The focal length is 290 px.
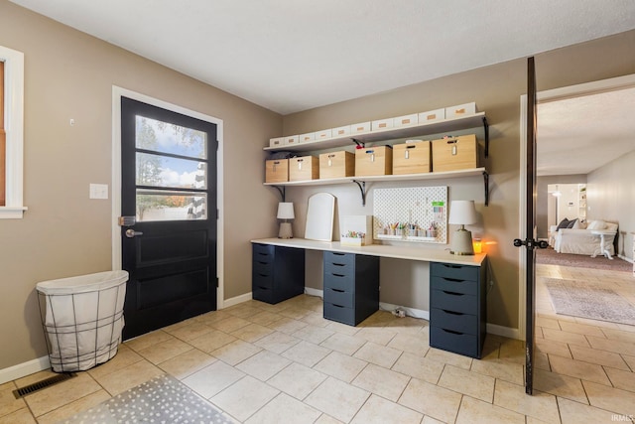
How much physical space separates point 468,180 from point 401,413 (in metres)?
2.14

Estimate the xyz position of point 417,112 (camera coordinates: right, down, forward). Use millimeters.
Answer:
(1073, -1068, 3080)

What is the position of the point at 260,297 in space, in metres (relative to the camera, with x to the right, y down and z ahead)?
(-0.72, 1.07, 3.59)

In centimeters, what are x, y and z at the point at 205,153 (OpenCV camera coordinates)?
(-125, -66, 321)

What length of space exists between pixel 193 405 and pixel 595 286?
5560mm

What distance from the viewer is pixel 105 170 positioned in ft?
7.85

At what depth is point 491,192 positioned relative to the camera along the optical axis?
2.71 m

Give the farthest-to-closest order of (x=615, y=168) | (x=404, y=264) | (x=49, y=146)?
(x=615, y=168), (x=404, y=264), (x=49, y=146)

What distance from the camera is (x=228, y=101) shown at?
3400 millimetres

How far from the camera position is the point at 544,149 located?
256 inches

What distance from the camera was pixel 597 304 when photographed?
348cm

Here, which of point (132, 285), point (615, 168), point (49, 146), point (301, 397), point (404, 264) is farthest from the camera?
point (615, 168)

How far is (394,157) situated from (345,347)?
1.82 m

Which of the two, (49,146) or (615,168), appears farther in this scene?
(615,168)

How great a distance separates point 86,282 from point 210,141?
5.82 feet

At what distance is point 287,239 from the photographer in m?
3.80

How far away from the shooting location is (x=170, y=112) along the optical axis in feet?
9.37

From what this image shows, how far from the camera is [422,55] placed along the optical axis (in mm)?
2535

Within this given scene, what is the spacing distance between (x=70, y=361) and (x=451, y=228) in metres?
3.35

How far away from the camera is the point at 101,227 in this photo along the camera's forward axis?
2.38m

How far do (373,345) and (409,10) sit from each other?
8.52ft

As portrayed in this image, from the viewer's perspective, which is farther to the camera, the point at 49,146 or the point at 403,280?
the point at 403,280
